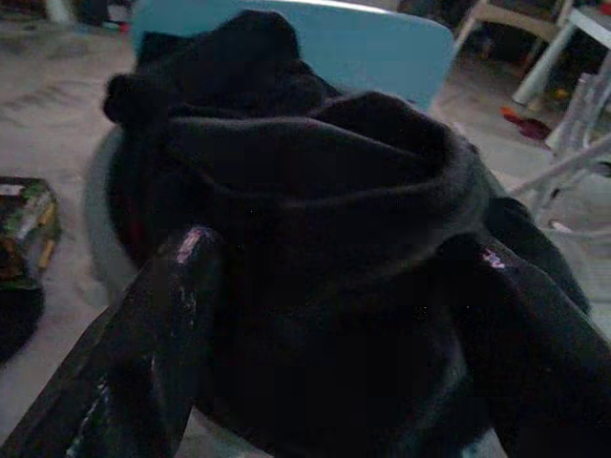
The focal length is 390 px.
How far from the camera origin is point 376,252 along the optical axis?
0.088 meters

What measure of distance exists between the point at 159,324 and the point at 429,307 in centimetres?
6.5

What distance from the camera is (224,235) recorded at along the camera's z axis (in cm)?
10.7

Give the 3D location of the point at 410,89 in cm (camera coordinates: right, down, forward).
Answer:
(13.0, -18.5, 49.4)

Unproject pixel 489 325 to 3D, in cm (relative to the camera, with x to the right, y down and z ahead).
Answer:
(3.6, 1.9, 7.6)

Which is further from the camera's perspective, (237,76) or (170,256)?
(237,76)

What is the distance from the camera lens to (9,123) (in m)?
1.018

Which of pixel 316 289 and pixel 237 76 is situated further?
pixel 237 76

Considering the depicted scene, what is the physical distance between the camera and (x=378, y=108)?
0.369 ft

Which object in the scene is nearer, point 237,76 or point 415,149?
point 415,149

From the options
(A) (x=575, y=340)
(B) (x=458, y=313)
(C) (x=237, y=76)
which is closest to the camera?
(A) (x=575, y=340)

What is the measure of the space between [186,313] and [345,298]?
0.128ft

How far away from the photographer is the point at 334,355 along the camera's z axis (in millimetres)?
99

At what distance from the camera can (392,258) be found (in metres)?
0.088

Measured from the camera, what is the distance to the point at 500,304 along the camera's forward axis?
7.3 cm

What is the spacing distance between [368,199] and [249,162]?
3.9 centimetres

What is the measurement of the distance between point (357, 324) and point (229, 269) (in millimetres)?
37

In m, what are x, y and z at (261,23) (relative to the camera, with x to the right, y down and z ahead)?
(-0.032, -0.139, 0.253)

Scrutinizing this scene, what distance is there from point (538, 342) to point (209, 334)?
64 mm

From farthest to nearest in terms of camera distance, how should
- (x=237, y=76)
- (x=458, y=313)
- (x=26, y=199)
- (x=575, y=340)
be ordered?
(x=26, y=199), (x=237, y=76), (x=458, y=313), (x=575, y=340)

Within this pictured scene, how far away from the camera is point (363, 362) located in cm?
9.8

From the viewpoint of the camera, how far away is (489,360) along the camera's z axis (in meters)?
0.075
